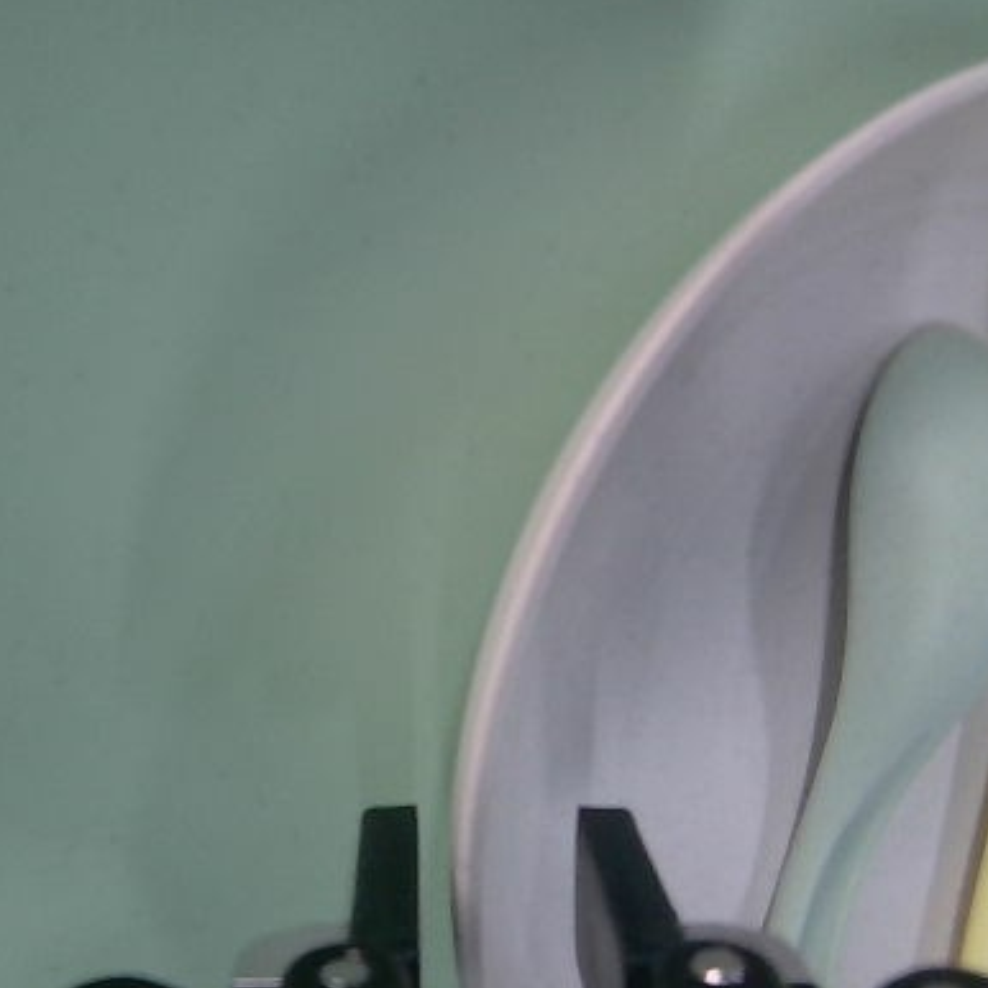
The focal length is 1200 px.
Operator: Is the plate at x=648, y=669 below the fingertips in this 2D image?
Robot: no
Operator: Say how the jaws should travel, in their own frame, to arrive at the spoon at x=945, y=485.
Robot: right by 0.068 meters / up by 0.050 meters / forward by 0.035 meters
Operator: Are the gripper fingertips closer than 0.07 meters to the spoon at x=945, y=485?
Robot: no
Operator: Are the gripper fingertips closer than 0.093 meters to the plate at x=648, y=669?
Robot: yes
